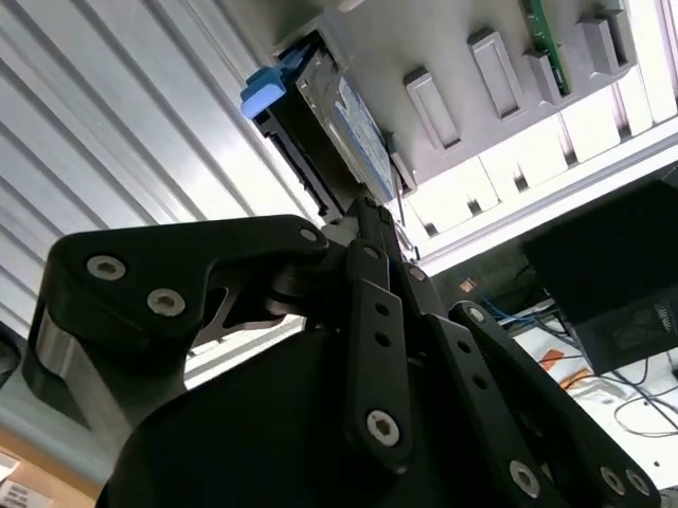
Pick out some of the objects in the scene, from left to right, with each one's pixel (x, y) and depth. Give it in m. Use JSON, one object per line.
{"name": "hard drive", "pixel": [308, 105], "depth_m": 0.153}
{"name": "grey plastic tray", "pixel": [451, 80], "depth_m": 0.284}
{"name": "green circuit board", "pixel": [532, 25], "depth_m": 0.259}

